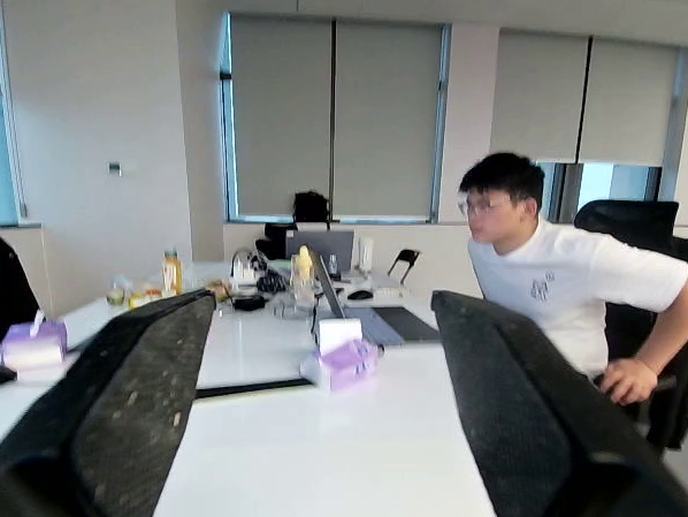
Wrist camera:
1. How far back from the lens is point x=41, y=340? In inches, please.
25.6 inches
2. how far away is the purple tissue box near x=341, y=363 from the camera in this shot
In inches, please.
23.9 inches
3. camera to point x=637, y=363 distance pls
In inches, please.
30.7 inches
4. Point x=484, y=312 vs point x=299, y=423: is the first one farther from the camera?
no
